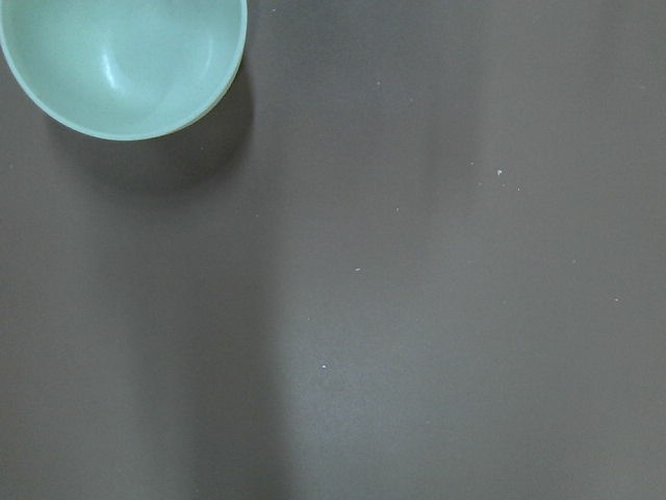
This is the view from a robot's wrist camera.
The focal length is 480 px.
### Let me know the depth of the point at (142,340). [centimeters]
33.1 cm

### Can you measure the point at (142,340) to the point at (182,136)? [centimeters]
14.1 cm

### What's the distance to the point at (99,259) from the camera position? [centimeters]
32.6 cm

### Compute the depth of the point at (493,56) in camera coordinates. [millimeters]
318 mm

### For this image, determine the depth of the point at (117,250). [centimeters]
32.5 cm

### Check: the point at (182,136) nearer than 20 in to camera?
yes

